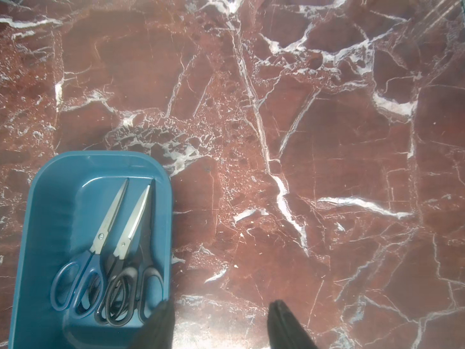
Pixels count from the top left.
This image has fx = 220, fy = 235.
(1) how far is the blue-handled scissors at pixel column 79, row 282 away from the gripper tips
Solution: About 9.7in straight-line.
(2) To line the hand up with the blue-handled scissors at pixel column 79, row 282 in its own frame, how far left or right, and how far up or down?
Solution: Move 6.8in to the left and 4.9in down.
